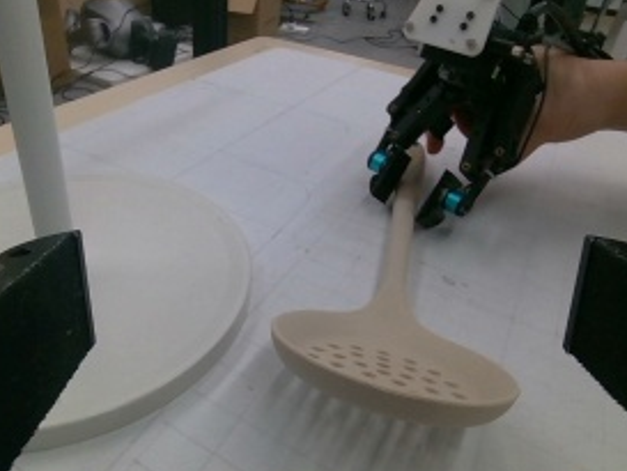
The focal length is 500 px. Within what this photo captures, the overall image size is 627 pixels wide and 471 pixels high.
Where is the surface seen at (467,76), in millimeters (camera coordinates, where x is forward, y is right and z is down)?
(335, 101, -105)

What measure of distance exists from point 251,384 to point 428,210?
17.7cm

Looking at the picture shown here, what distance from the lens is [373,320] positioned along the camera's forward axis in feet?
0.851

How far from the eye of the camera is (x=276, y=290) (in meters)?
0.289

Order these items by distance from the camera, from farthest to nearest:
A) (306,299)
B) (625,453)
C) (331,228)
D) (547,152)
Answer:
(547,152)
(331,228)
(306,299)
(625,453)

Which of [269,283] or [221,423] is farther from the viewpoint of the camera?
[269,283]

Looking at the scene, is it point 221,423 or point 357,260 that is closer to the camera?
point 221,423

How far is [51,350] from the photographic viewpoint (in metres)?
0.075

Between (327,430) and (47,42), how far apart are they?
229.1cm

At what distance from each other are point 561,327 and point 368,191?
166mm

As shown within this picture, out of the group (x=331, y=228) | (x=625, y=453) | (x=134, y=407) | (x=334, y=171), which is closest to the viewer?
(x=134, y=407)

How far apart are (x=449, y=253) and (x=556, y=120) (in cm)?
12.0

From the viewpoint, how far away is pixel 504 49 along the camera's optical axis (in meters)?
0.310

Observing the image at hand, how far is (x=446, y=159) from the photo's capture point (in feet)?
1.513

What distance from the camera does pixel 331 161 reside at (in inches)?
17.02

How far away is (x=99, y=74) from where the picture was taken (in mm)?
2209

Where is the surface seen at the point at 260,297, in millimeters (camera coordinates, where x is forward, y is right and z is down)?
(282, -30, 35)

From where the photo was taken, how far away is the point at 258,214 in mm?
352

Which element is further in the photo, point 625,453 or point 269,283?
point 269,283

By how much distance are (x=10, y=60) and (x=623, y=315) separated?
0.742 ft

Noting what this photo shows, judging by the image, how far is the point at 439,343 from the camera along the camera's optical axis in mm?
244

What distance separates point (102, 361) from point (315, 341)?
3.79 inches

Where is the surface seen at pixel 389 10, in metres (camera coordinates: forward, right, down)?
(3.846, 0.577, -1.734)
